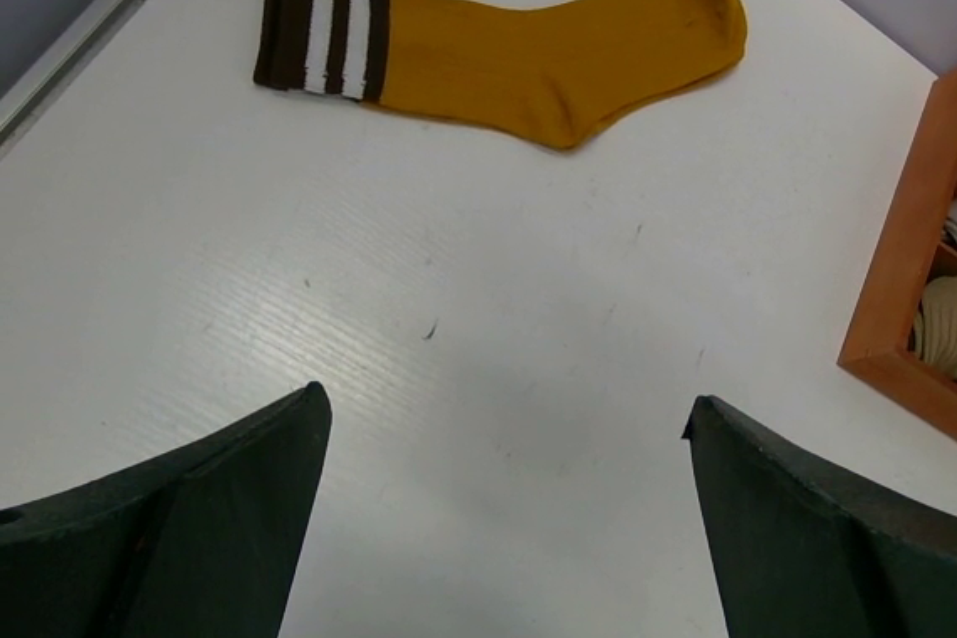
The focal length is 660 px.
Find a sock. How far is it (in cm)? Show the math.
Pixel: (546, 74)
Opposite edges: (259, 55), (741, 57)
Span in pixels = sqrt((741 - 259)^2 + (57 - 55)^2) = 482 px
True span ≈ 30.3 cm
Depth = focal length * true span / span in pixels = 660 * 30.3 / 482 = 41.5 cm
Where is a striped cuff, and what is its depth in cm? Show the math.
Pixel: (323, 19)
Opposite edges: (262, 22), (386, 40)
Span in pixels = sqrt((386 - 262)^2 + (40 - 22)^2) = 125 px
True span ≈ 6.7 cm
Depth = focal length * true span / span in pixels = 660 * 6.7 / 125 = 35.4 cm
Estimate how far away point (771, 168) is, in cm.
44.8
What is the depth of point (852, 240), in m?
0.457
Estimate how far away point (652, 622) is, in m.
0.367
